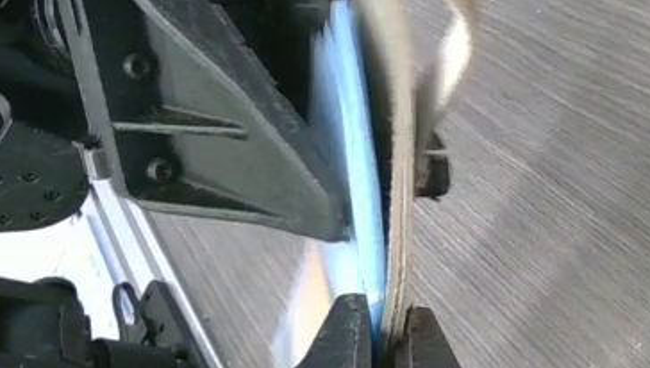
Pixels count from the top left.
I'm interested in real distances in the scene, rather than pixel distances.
> Find the distance between the spot at <472, 102> and the spot at <65, 306>. A rough figure will do.
27 cm.
> Of the spot at <133, 261> and the spot at <454, 199>, which lies nearer to the camera?
The spot at <454, 199>.
> Tell me the distance from the viewpoint to the spot at <472, 102>. A rough figure will do.
41 cm.
> Is the spot at <65, 306> at a shallower depth than the spot at <599, 18>?
Nope.
> Between the spot at <233, 177> and the spot at <191, 86>, how far is it? A rough figure will do.
3 cm.
